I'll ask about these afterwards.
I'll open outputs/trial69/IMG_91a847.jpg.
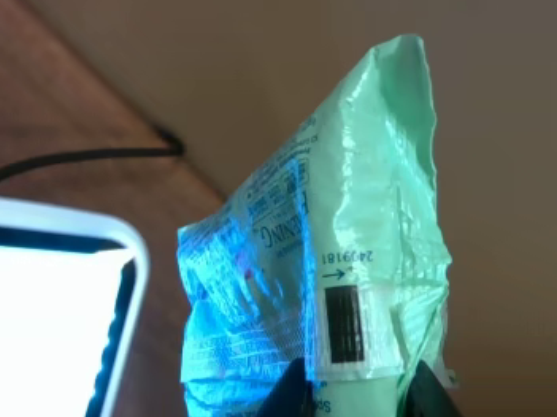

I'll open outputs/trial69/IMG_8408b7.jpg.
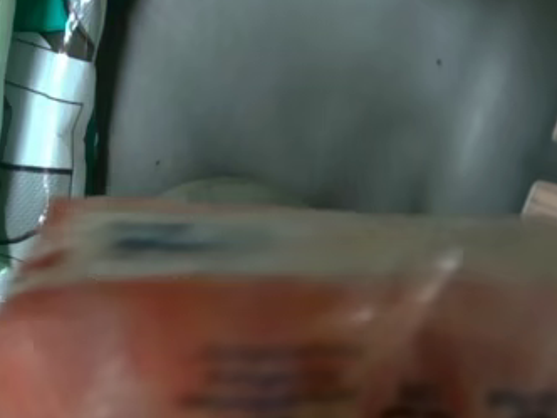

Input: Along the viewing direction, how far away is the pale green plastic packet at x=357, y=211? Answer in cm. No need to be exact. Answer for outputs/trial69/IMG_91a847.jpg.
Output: 8 centimetres
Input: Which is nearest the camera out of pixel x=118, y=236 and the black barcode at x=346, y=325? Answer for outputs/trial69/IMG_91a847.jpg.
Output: The black barcode at x=346, y=325
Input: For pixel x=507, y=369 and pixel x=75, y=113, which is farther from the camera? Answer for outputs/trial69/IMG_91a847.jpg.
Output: Pixel x=507, y=369
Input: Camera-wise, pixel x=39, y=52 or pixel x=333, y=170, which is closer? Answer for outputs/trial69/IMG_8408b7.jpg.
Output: Pixel x=39, y=52
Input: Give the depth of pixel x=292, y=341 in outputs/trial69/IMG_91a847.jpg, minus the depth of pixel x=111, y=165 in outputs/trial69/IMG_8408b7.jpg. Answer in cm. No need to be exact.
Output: -4 centimetres
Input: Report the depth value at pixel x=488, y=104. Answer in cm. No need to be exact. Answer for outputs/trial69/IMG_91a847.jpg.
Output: 23 centimetres
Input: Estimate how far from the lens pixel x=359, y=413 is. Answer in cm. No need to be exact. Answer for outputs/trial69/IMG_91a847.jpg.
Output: 7 centimetres
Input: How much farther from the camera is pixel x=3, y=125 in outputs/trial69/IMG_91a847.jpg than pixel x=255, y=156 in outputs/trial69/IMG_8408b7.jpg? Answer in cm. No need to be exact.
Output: 12 centimetres
